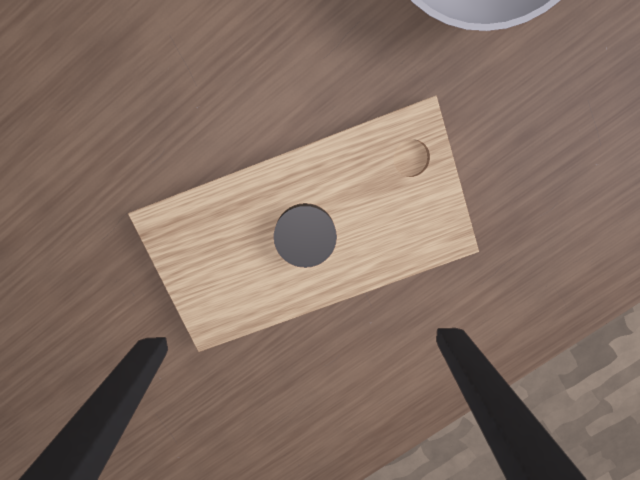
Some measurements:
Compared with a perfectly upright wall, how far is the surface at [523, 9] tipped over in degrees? Approximately 28°.
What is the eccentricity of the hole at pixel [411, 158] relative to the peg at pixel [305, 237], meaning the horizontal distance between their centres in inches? Approximately 3.1 in.
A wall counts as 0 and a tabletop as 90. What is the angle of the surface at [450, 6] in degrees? Approximately 42°.
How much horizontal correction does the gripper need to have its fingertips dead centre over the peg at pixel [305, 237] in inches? Approximately 0.4 in.
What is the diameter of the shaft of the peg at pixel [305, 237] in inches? Approximately 1.5 in.
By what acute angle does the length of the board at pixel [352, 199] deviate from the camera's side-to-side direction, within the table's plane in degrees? Approximately 20°.
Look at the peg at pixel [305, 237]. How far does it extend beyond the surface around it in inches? Approximately 0.5 in.
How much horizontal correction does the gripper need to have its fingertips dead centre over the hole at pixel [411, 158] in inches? Approximately 2.9 in.
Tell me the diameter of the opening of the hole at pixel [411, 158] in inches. Approximately 0.9 in.
